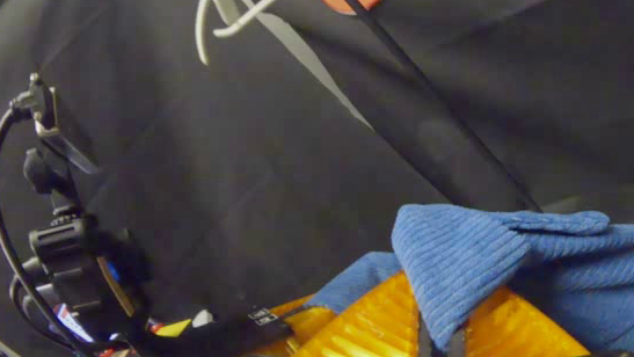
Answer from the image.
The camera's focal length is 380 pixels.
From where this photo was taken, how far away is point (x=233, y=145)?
It's about 108.1 centimeters away.

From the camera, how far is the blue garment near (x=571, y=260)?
11.6 centimeters or so.

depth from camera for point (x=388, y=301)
11.6 centimeters or so.

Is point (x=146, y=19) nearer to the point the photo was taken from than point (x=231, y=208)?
Yes.

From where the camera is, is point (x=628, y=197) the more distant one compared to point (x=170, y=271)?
No.

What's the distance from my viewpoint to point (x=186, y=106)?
Its depth is about 105.8 centimeters.

